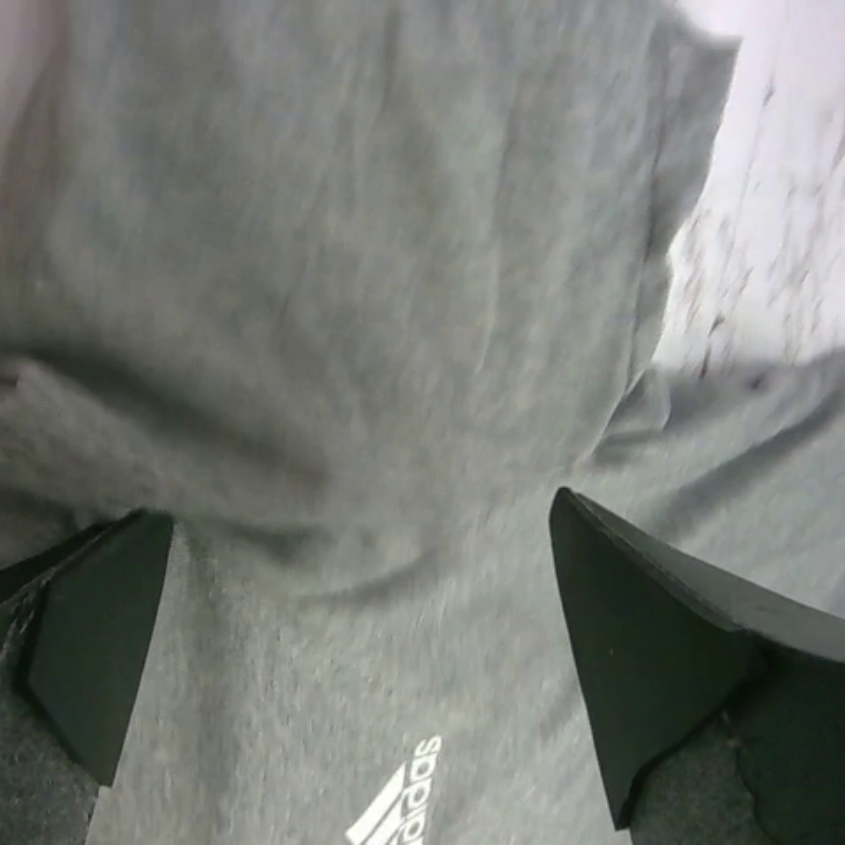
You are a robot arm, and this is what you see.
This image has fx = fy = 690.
what side of the small white chest logo @ (x=395, y=819) is the gripper on, horizontally speaking, in this image?
Left

in the picture, is the grey cloth @ (x=315, y=294) down or up relative to the small white chest logo @ (x=395, y=819)?
Up

If the gripper moves 2 centimetres forward, will its fingertips overshoot the grey cloth @ (x=315, y=294)?
No

